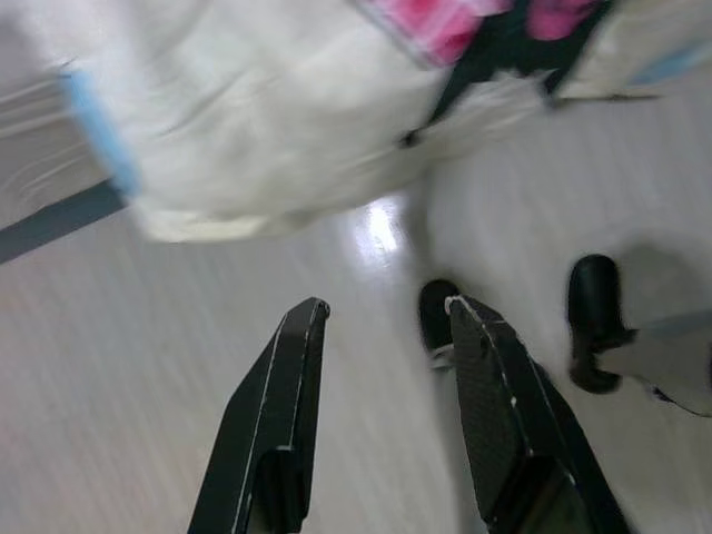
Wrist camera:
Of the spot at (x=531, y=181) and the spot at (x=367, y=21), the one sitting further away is the spot at (x=531, y=181).
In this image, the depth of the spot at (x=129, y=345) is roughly 28.2 inches.
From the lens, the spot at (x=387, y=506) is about 27.1 inches away.
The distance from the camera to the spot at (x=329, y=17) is 9.1 inches.
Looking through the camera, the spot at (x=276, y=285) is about 26.4 inches away.
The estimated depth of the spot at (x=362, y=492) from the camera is 27.2 inches.
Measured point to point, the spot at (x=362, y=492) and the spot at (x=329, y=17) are 26.0 inches apart.
